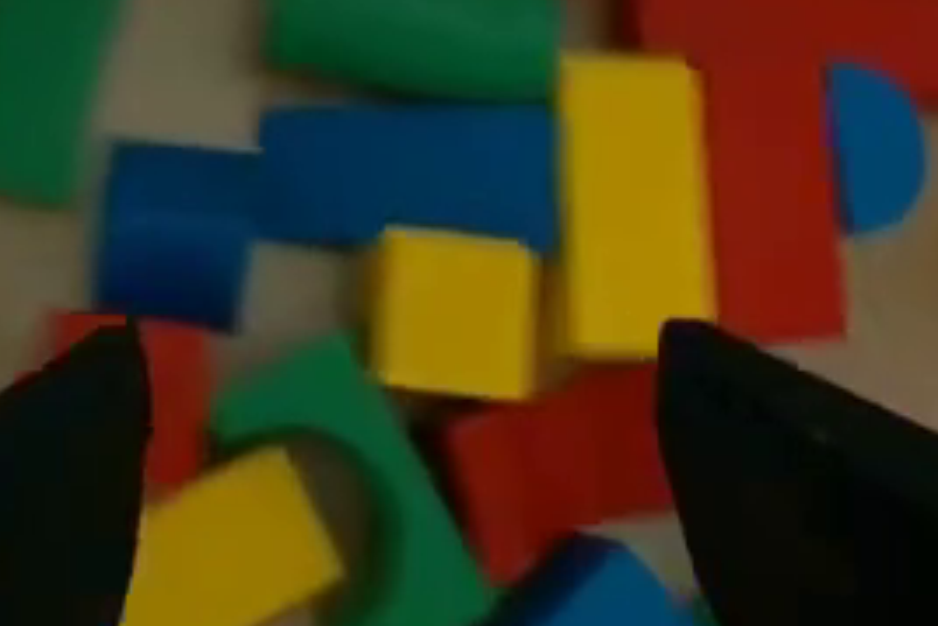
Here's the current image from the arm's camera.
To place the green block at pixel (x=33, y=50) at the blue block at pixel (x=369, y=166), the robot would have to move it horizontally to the right in the image.
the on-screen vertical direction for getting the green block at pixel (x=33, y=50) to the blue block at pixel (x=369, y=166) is down
